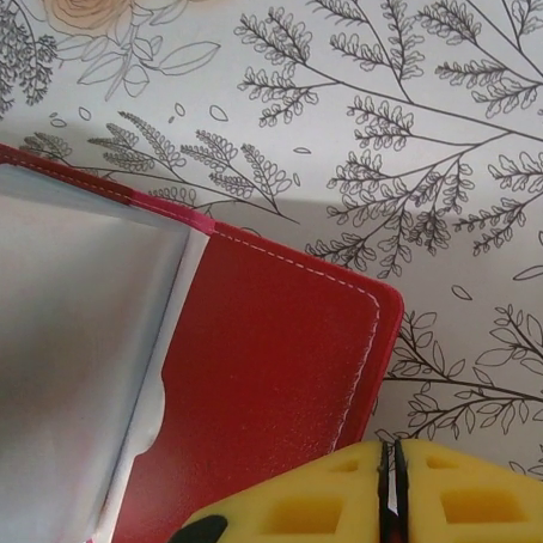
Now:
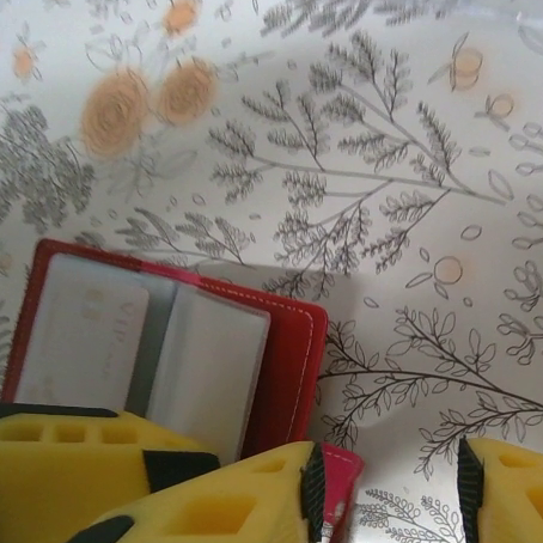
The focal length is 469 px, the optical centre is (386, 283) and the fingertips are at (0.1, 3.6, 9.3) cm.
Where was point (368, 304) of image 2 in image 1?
[458, 294]
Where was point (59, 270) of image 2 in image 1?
[9, 190]
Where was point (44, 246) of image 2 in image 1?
out of view
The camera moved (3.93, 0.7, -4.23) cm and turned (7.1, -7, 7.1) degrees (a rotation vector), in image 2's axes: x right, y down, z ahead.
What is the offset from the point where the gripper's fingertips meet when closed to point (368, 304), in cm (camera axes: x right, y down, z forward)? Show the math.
Match in image 1: (458, 294)
Lens distortion: small
With the camera's turn undone = (458, 294) rotated by (-7.1, 7, -7.1) degrees = (524, 341)
Shift in x = 524 − 368 = 156 px
Pixels from centre = 524 − 386 = 138 px
Depth = (focal length × move right − pixels from centre × move ahead) / shift = (469 × 3.93 − 138 × (-4.23)) / 156 = (1843.17 − (-583.74)) / 156 = 2426.91 / 156 = 15.6 cm
Right of the camera = (x − centre x) × depth / focal length = (368 − 386) × 15.6 / 469 = -0.6 cm
Down from the camera = (y − centre y) × depth / focal length = (304 − 283) × 15.6 / 469 = 0.7 cm
Offset = (right, down, depth) − fingertips = (-0.6, 0.7, 15.6) − (0.1, 3.6, 9.3) = (-0.7, -2.9, 6.3) cm
Would closing now pinch that exact spot? no
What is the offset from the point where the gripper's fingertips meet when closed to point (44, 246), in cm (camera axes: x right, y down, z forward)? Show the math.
Match in image 1: out of view, so can't triangulate
Depth ≈ 20.4 cm
Right of the camera ≈ -15.1 cm
Down from the camera ≈ -1.6 cm
Offset = (right, down, depth) − fingertips = (-15.1, -1.6, 20.4) − (0.1, 3.6, 9.3) = (-15.2, -5.2, 11.1) cm
Would closing now pinch that exact spot? no
